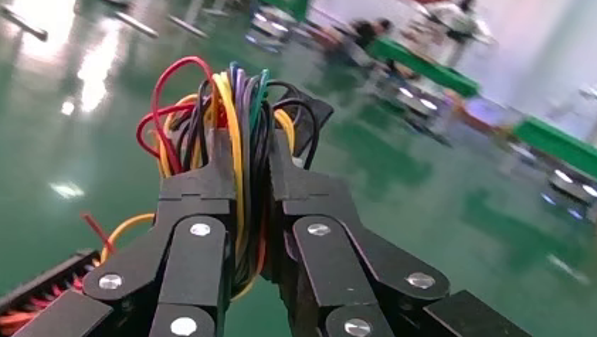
- I want to know how far point (x=465, y=65) is from the camera. Give it in feet. Round it. Leave out the unit.
= 22
- I want to know how far point (x=526, y=290) is from the camera. Give it in feet. Round it. Leave out the unit.
= 12
- I want to know how far point (x=341, y=85) is from the camera. Give it in feet. Round it. Leave out the unit.
= 20
- I want to know how far point (x=319, y=61) is from the camera. Give it in feet. Round it. Leave out the unit.
= 22
- I want to know how far point (x=360, y=156) is from the camera. Give it in feet. Round it. Leave out the unit.
= 15
- I want to know how far point (x=211, y=48) is from the camera. Give it in feet. Round it. Leave out the unit.
= 17
